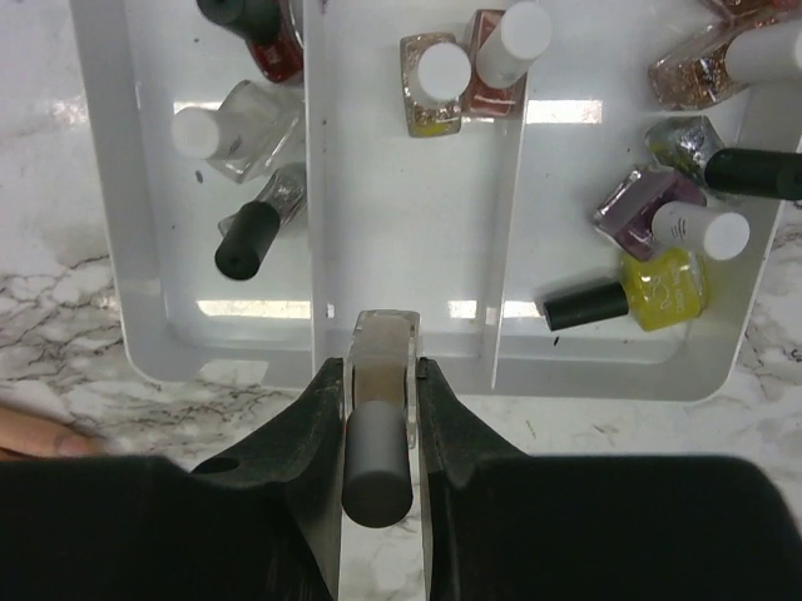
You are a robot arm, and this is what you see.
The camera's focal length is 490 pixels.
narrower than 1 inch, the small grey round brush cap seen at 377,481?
yep

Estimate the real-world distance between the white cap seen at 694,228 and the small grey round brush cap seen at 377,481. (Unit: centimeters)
roughly 13 centimeters

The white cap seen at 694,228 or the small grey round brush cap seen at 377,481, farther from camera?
the white cap

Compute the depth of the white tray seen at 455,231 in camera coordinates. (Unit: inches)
roughly 9 inches

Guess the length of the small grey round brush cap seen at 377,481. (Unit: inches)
roughly 1 inch

